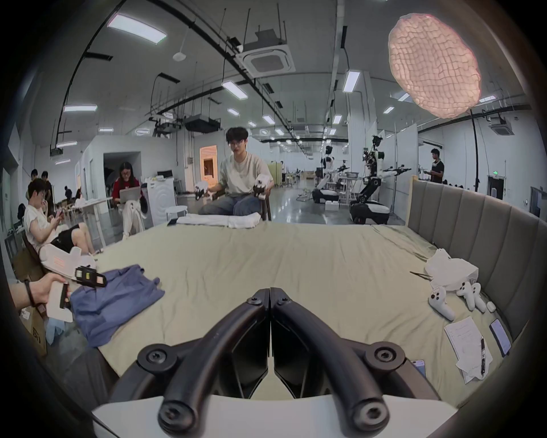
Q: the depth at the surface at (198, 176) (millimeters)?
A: ~7159 millimeters
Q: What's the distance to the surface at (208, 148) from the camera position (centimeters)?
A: ~678.2 centimeters
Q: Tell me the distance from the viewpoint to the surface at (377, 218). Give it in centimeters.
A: ~230.3 centimeters
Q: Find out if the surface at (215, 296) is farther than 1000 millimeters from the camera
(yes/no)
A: no
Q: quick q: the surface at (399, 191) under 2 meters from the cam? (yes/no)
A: no
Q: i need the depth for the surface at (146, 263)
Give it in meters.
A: ~0.590 meters
